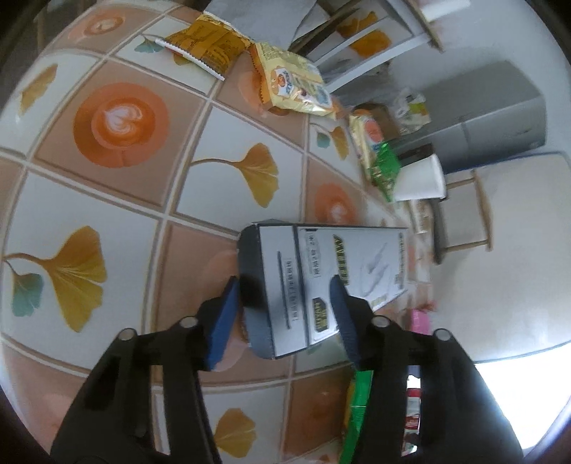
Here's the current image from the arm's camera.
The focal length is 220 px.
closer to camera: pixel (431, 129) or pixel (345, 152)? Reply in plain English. Closer: pixel (345, 152)
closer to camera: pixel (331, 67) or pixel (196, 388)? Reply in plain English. Closer: pixel (196, 388)
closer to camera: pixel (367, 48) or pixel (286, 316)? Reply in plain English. Closer: pixel (286, 316)
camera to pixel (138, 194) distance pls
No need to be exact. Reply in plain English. I'd estimate 4 in.
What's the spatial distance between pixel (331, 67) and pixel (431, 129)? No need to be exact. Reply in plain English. The distance is about 36 in.
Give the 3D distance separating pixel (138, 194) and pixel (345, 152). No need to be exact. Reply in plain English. Looks like 9 in.
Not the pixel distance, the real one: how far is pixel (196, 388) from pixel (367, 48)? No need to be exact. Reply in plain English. Looks like 65 in.
